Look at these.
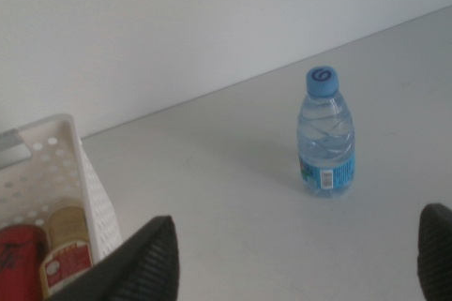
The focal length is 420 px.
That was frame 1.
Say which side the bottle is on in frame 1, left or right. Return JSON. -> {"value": "right"}
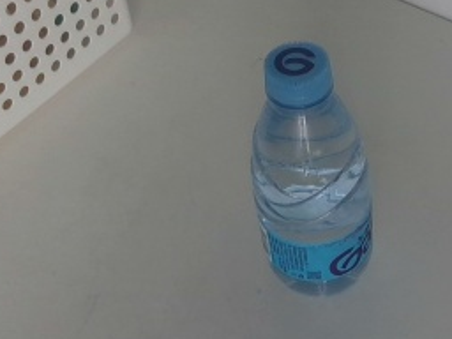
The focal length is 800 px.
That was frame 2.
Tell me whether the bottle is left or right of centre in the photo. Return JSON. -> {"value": "right"}
